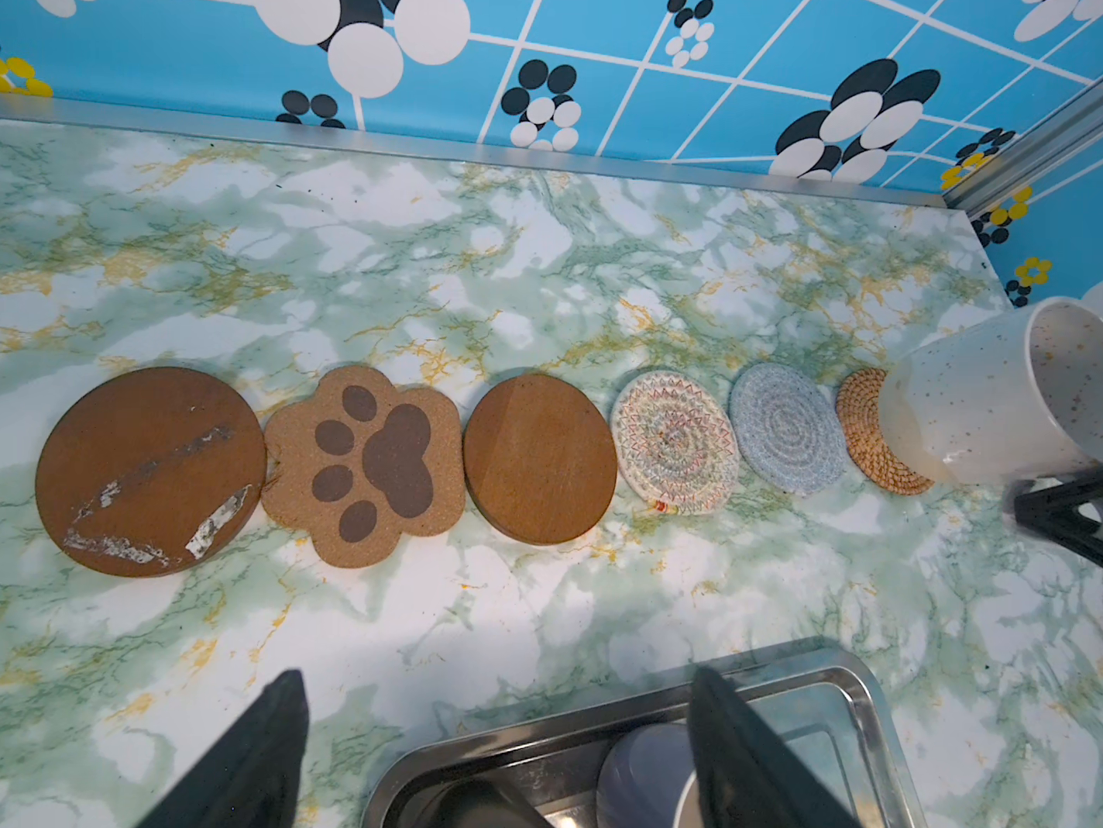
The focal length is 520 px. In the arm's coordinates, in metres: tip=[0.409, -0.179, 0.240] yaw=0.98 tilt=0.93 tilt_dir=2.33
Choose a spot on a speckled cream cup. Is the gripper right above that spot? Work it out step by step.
Speckled cream cup: pixel (1018, 399)
Going straight down, the gripper lands at: (372, 668)
Offset right in the image ≈ 0.303 m
Offset up in the image ≈ 0.119 m
Image right, in the arm's axes = (cos(yaw), sin(yaw)) = (cos(0.98), sin(0.98)) = (0.557, 0.830)
Image up, in the arm's axes = (-sin(yaw), cos(yaw)) = (-0.830, 0.557)
Move = offset right * image right + offset up * image up = 0.303 * (0.557, 0.830) + 0.119 * (-0.830, 0.557) = (0.070, 0.318) m
New position = tip + move = (0.409, -0.179) + (0.070, 0.318) = (0.479, 0.139) m
Length of the move = sqrt(0.070^2 + 0.318^2) = 0.326 m
Lined up (within 0.02 m)? 0.326 >= 0.02, so no
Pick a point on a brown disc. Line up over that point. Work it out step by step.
Brown disc: pixel (150, 474)
Going straight down, the gripper lands at: (372, 668)
Offset right in the image ≈ -0.131 m
Offset up in the image ≈ 0.093 m
Image right, in the arm's axes = (cos(yaw), sin(yaw)) = (cos(0.98), sin(0.98)) = (0.557, 0.830)
Image up, in the arm's axes = (-sin(yaw), cos(yaw)) = (-0.830, 0.557)
Move = offset right * image right + offset up * image up = -0.131 * (0.557, 0.830) + 0.093 * (-0.830, 0.557) = (-0.150, -0.057) m
New position = tip + move = (0.409, -0.179) + (-0.150, -0.057) = (0.259, -0.236) m
Length of the move = sqrt((-0.150)^2 + (-0.057)^2) = 0.160 m
Lined up before the move (within 0.02 m)? 0.160 >= 0.02, so no
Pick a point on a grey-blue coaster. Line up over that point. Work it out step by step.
Grey-blue coaster: pixel (791, 438)
Going straight down, the gripper lands at: (372, 668)
Offset right in the image ≈ 0.316 m
Offset up in the image ≈ 0.155 m
Image right, in the arm's axes = (cos(yaw), sin(yaw)) = (cos(0.98), sin(0.98)) = (0.557, 0.830)
Image up, in the arm's axes = (-sin(yaw), cos(yaw)) = (-0.830, 0.557)
Move = offset right * image right + offset up * image up = 0.316 * (0.557, 0.830) + 0.155 * (-0.830, 0.557) = (0.047, 0.349) m
New position = tip + move = (0.409, -0.179) + (0.047, 0.349) = (0.456, 0.170) m
Length of the move = sqrt(0.047^2 + 0.349^2) = 0.352 m
Lined up before the move (within 0.02 m)? 0.352 >= 0.02, so no
